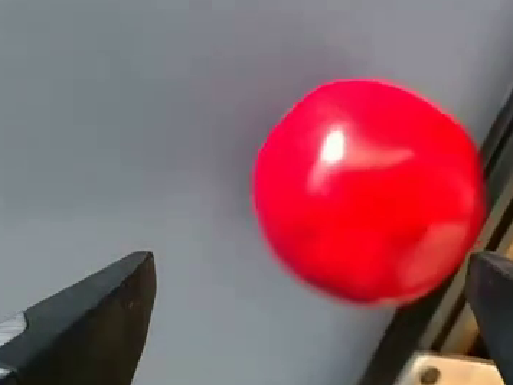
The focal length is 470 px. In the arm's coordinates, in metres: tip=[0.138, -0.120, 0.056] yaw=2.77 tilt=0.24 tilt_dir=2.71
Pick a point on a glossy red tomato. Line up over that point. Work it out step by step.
Glossy red tomato: pixel (369, 185)
Where the gripper would land: (298, 231)
Error right in the picture ≈ 0.018 m
Error up in the picture ≈ 0.014 m
Picture right, in the arm's axes = (cos(yaw), sin(yaw)) = (cos(2.77), sin(2.77)) = (-0.932, 0.363)
Picture up, in the arm's axes = (-sin(yaw), cos(yaw)) = (-0.363, -0.932)
Move = error right × picture right + error up × picture up = 0.018 × (-0.932, 0.363) + 0.014 × (-0.363, -0.932) = (-0.022, -0.007) m
Goal = tip + move = (0.138, -0.120) + (-0.022, -0.007) = (0.116, -0.127) m
Length of the move = √((-0.022)² + (-0.007)²) = 0.023 m
Lined up before the move (within 0.02 m)? 0.023 ≥ 0.02, so no
